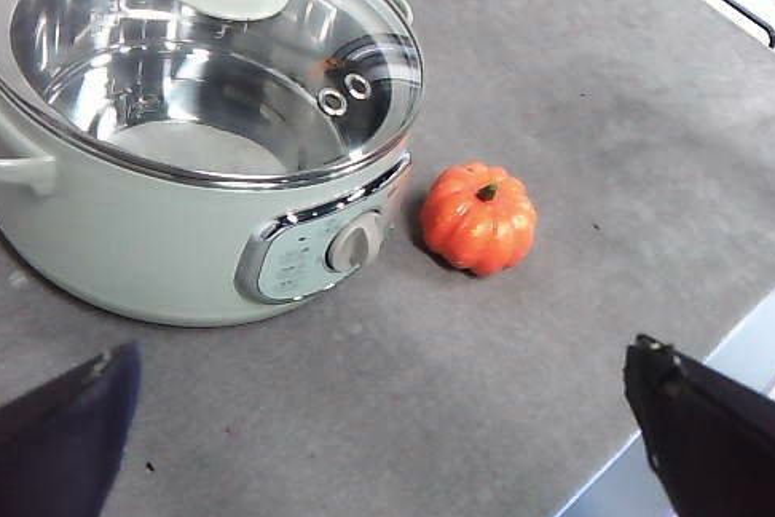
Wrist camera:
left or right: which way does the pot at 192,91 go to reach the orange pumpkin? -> Right
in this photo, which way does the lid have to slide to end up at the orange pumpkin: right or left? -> Right
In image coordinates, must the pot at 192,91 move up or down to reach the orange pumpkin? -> Down
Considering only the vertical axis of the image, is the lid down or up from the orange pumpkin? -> Up
